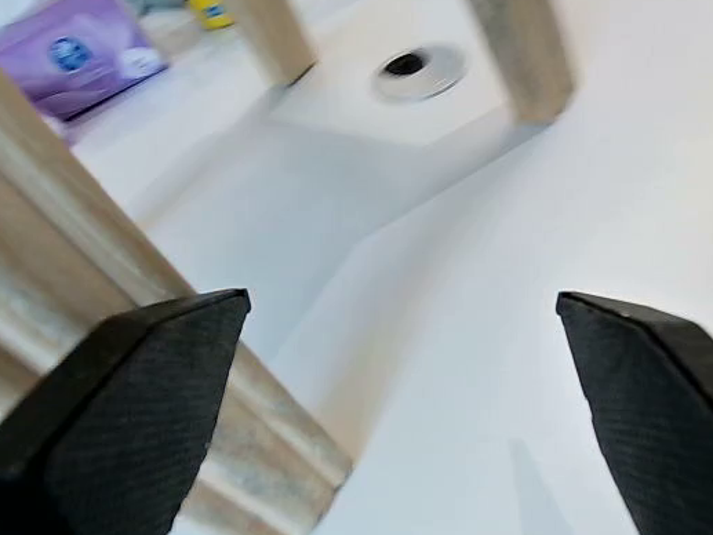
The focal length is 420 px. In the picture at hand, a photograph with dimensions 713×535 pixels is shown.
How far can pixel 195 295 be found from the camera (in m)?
0.094

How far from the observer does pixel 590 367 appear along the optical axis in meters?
0.080

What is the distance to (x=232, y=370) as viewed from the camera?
9.9cm

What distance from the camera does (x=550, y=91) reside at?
0.586ft

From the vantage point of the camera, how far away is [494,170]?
182 mm

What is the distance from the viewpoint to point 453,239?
0.167 m

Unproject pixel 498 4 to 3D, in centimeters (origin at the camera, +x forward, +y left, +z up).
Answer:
(15.5, -5.4, 9.9)

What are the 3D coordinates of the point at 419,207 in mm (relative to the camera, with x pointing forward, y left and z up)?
(185, -29, 27)

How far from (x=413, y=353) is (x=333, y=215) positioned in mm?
86

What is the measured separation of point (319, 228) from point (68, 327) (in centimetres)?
12.4

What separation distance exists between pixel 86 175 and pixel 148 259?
20mm

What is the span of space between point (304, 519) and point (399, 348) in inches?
2.30

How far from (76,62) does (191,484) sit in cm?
39.3

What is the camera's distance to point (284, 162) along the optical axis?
241 millimetres

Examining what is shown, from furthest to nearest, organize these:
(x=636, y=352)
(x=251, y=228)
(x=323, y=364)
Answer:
(x=251, y=228), (x=323, y=364), (x=636, y=352)

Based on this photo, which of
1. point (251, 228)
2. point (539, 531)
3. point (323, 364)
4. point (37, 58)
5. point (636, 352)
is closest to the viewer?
point (636, 352)

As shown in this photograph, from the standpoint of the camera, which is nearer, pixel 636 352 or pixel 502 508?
pixel 636 352

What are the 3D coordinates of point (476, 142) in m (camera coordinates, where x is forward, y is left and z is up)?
(0.197, -0.058, 0.060)

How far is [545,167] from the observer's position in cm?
17.2

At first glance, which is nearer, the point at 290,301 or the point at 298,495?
the point at 298,495

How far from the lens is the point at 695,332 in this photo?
0.197 feet

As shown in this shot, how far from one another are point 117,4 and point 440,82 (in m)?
0.282

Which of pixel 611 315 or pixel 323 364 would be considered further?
pixel 323 364
